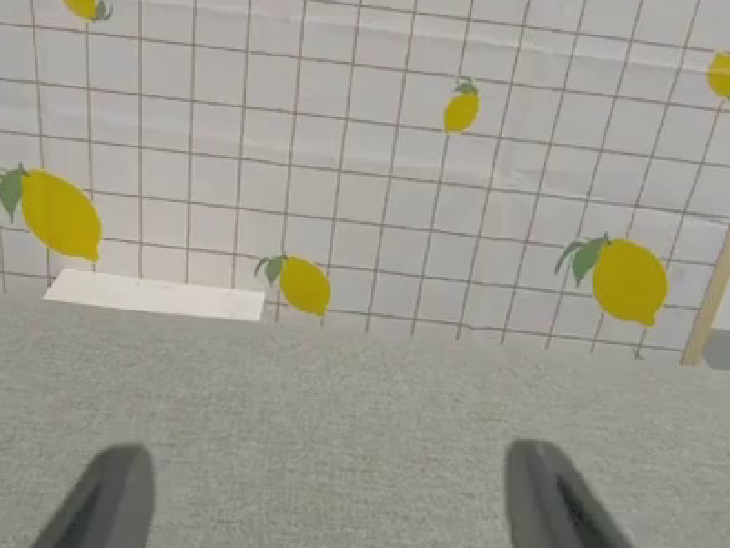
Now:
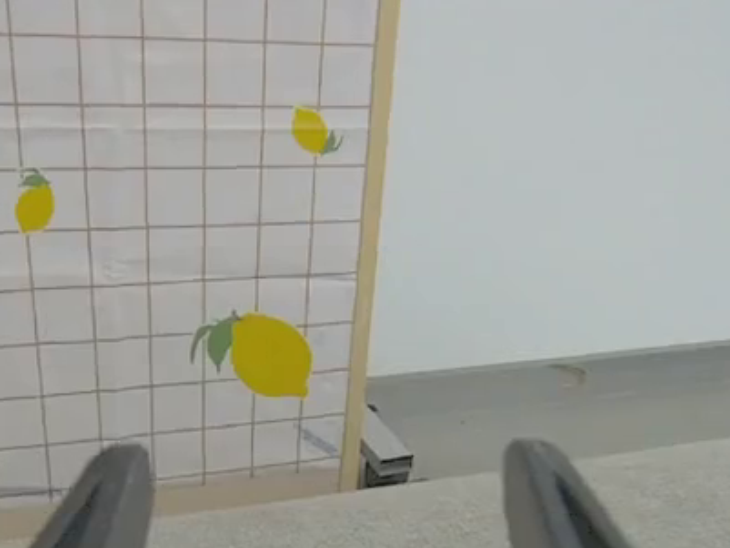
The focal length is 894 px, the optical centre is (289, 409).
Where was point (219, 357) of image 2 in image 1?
[581, 273]
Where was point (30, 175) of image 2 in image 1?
[463, 83]
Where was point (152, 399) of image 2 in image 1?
[512, 299]
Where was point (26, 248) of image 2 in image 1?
[444, 146]
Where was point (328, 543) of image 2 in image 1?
[722, 382]
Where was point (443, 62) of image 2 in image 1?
out of view
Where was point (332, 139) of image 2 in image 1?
out of view
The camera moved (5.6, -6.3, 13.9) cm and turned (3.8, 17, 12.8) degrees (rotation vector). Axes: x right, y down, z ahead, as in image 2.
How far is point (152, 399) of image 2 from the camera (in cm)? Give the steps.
In image 1: (512, 299)
Lens distortion: small
Without the rotation = (512, 299) rotated by (-3.8, -17, -12.8) degrees = (221, 345)
Parallax in x = 221 - 152 = 69 px
Pixels from centre = 221 - 289 = -68 px
Depth = (focal length * move right - pixels from centre * move ahead) / parallax = (894 * 5.6 - (-68) * 13.9) / 69 = (5006.4 - (-945.2)) / 69 = 5951.6 / 69 = 86.3 cm
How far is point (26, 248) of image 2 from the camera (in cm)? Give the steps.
In image 1: (444, 146)
Lens distortion: small
Without the rotation = (444, 146) rotated by (-3.8, -17, -12.8) degrees = (124, 211)
Parallax in x = 124 - 26 = 98 px
Pixels from centre = 124 - 289 = -165 px
Depth = (focal length * move right - pixels from centre * move ahead) / parallax = (894 * 5.6 - (-165) * 13.9) / 98 = (5006.4 - (-2293.5)) / 98 = 7299.9 / 98 = 74.5 cm
